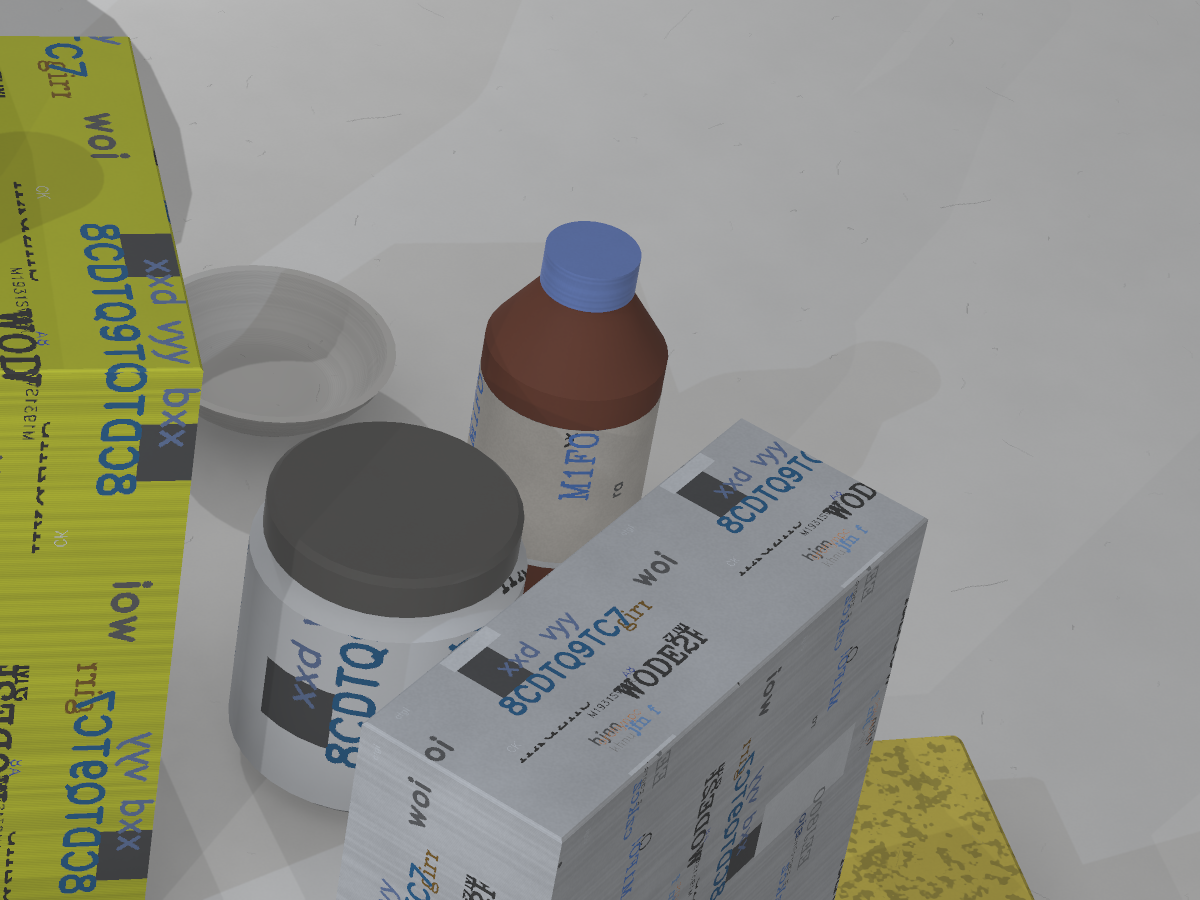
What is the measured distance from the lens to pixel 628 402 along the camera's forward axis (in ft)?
4.449

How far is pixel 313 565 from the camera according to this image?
1.258 m

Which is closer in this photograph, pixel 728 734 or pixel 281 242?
pixel 728 734

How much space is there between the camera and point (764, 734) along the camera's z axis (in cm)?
108.4

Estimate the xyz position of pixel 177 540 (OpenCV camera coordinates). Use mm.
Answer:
(-114, 24, 1173)

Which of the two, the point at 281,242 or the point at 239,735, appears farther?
the point at 281,242

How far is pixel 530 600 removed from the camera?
1.065 metres

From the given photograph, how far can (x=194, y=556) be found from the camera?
139.3 cm

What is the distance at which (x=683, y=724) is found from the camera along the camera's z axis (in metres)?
1.038

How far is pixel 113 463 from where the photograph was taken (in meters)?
1.151

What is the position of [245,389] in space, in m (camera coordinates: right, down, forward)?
(-0.118, -0.020, 1.458)

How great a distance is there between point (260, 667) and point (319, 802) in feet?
0.150

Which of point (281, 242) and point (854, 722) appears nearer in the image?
point (854, 722)

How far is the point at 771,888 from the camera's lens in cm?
114.6

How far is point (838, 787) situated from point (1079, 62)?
1.999ft

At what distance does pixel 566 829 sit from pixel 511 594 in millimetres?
285

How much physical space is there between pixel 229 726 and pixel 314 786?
47mm
